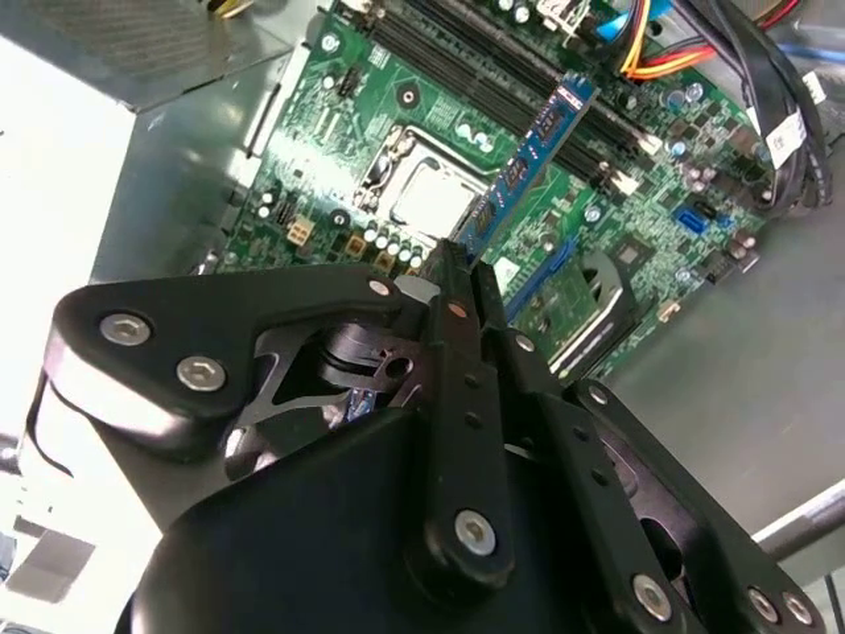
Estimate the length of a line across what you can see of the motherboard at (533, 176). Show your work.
Physical span ~ 25.1 cm
Edges: (289, 99), (754, 247)
Span in the image = sqrt((754 - 289)**2 + (247 - 99)**2) = 488 px
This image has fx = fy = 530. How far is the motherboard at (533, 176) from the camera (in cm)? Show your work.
Distance = focal length * physical span / span in the image = 530 * 25.1 / 488 = 27.3 cm
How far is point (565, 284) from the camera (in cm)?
26.6
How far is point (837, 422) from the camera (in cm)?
20.2
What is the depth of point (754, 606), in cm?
7.8
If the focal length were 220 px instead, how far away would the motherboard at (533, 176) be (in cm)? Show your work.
Distance = focal length * physical span / span in the image = 220 * 25.1 / 488 = 11.3 cm
